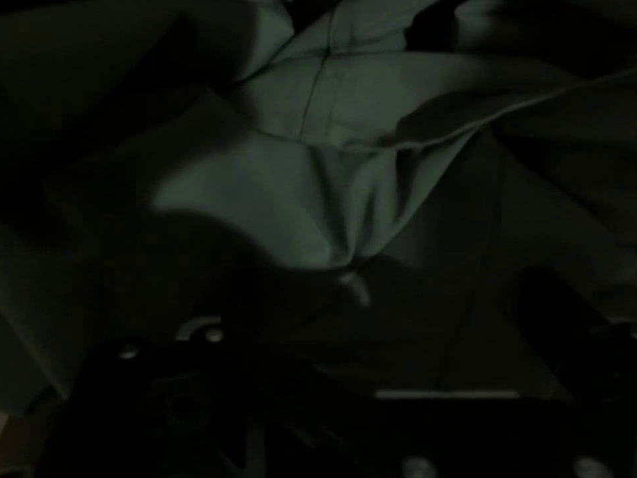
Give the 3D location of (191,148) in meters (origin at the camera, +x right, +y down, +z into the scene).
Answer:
(-0.038, -0.027, 0.144)

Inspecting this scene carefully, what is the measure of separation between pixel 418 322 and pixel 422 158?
0.054 meters

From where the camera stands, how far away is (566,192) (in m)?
0.165

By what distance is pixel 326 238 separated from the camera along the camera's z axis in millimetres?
154

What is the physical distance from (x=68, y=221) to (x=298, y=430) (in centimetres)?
9.4

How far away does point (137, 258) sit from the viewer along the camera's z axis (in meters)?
0.143

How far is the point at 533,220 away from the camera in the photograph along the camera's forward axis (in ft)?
0.522

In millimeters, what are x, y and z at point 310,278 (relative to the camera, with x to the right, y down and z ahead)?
(-3, 13, 156)

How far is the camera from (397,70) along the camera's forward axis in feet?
0.509

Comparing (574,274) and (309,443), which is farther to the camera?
(574,274)

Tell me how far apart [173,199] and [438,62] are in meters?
0.093

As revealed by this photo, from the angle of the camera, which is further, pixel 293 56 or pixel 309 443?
pixel 293 56

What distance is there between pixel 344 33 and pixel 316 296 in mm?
84

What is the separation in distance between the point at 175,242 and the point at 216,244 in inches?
0.49

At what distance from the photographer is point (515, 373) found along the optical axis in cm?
16.6

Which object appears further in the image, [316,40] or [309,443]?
[316,40]

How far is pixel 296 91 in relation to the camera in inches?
6.01

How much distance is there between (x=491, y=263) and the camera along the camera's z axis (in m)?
0.161

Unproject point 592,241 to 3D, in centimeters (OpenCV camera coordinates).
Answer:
(8.9, 0.1, 16.2)

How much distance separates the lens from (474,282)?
6.37 inches

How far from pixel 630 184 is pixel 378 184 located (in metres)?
0.079
